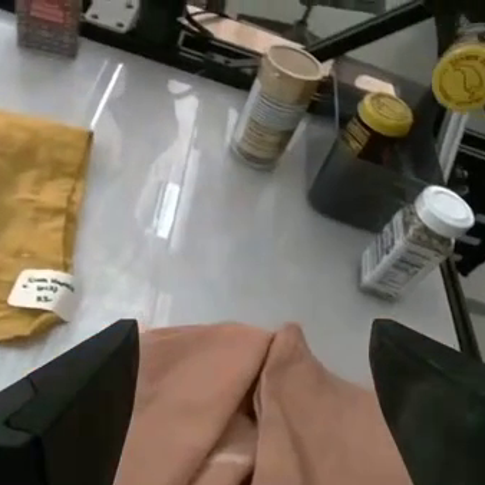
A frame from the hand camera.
the white-lidded jar seen at (409, 248) - width (centimetres): 5.2
the white-lidded jar seen at (409, 248) length estimate (centimetres): 11.1
the white-lidded jar seen at (409, 248) depth from viewpoint (centimetres): 37.9
sensor-to-lid seen at (441, 208) distance (centimetres): 36.0
the lid seen at (441, 208) grip opening (centimetres): 4.5
